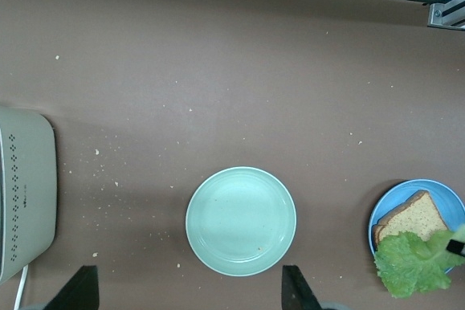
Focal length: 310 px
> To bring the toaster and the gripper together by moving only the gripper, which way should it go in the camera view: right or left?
Left.
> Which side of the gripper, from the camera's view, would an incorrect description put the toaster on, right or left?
Right.
